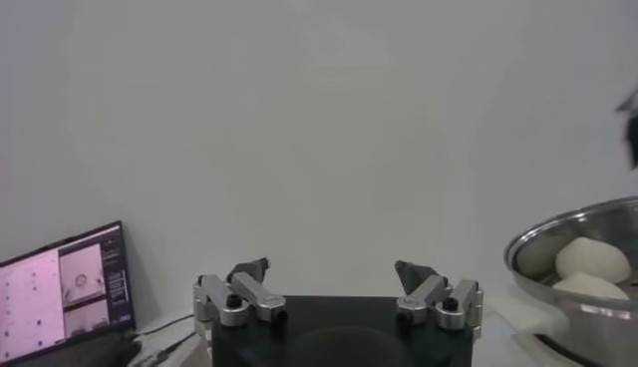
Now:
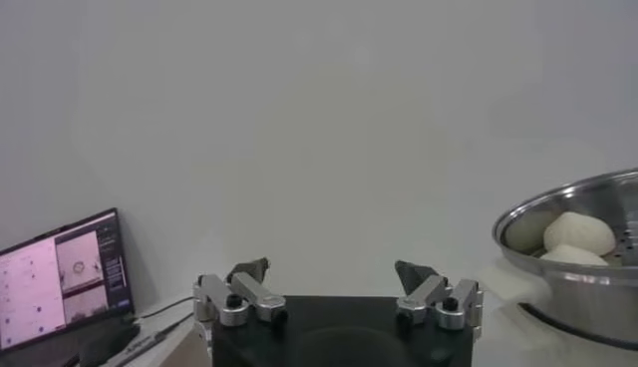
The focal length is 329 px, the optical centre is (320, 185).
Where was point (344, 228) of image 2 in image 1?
[350, 247]
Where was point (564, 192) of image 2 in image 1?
[576, 217]
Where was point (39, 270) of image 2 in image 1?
[41, 282]
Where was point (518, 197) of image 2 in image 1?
[527, 219]
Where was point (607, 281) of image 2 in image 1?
[627, 315]
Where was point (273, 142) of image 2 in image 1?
[280, 158]
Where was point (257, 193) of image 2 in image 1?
[263, 209]
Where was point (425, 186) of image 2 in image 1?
[432, 206]
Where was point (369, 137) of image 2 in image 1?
[376, 155]
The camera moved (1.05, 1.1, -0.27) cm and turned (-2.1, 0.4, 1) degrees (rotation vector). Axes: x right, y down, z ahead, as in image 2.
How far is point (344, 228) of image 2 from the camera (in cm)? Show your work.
In image 1: (350, 247)
Lens distortion: small
Corrected for the turn = (350, 247) rotated by (2.1, -0.4, -1) degrees = (348, 234)
Shift in y = 234 - 228 = 6 px, too small to triangulate
Estimated depth ≈ 73.4 cm
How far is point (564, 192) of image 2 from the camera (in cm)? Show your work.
In image 1: (576, 217)
Lens distortion: small
Corrected for the turn = (576, 217) rotated by (2.1, -0.4, -1) degrees = (572, 200)
Shift in x = 572 - 564 = 8 px, too small to triangulate
Estimated depth ≈ 47.5 cm
